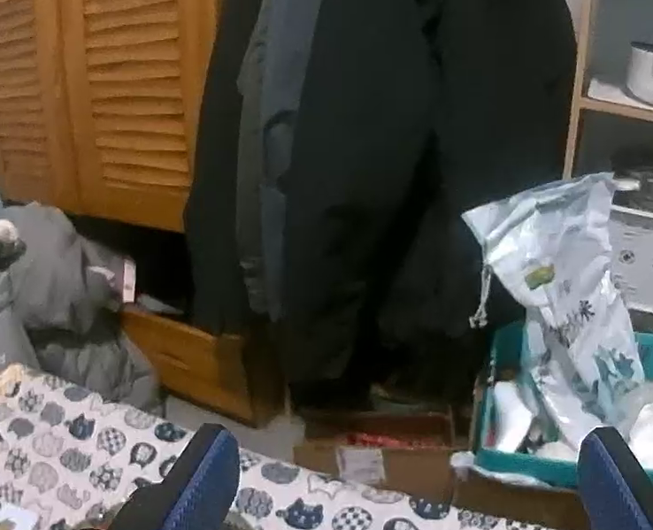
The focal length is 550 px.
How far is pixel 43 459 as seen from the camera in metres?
0.564

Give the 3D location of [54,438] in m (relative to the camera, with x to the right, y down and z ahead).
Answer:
(-0.342, 0.204, 0.590)

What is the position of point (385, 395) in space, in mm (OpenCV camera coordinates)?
(109, 247, 1014)

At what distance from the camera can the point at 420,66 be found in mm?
621

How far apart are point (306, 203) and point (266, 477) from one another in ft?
1.042

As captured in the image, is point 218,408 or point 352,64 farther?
point 218,408

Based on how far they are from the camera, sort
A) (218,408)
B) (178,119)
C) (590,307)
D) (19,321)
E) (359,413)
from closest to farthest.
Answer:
(590,307) → (19,321) → (178,119) → (359,413) → (218,408)

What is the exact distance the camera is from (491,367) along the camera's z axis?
0.685m

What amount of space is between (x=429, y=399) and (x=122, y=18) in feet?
2.834

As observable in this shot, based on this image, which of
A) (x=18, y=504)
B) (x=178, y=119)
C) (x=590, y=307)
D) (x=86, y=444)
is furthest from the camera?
(x=178, y=119)

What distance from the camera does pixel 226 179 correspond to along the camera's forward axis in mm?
750

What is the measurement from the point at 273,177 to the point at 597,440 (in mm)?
629

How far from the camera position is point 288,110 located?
661mm

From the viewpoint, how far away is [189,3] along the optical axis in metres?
0.737

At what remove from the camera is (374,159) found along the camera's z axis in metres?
0.635

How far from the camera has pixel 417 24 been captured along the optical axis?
61.3cm

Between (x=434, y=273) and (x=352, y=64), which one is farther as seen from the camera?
(x=434, y=273)

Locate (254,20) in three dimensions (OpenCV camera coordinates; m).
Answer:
(-0.106, -0.328, 0.683)

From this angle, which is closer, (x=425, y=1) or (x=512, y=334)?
(x=425, y=1)

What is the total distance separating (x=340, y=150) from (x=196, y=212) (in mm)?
272

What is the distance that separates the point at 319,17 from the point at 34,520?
2.182ft

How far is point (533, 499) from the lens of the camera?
0.580m

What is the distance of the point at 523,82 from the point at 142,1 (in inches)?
23.94
